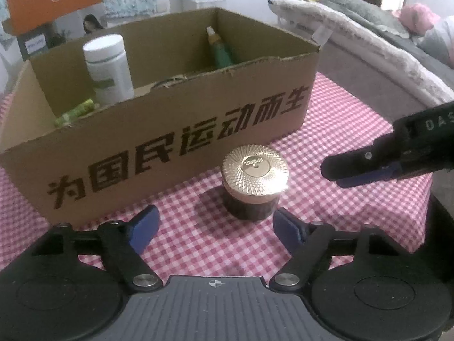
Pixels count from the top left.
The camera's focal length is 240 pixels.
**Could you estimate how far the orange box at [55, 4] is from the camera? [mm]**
Depth: 686 millimetres.

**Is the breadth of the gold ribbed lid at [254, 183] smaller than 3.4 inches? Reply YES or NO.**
YES

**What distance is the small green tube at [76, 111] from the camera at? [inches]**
11.8 inches.

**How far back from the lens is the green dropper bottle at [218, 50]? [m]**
Roughly 0.343 metres.

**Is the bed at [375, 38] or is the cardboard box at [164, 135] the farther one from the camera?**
It would be the bed.

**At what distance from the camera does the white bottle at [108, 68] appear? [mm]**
Looks like 247 millimetres.

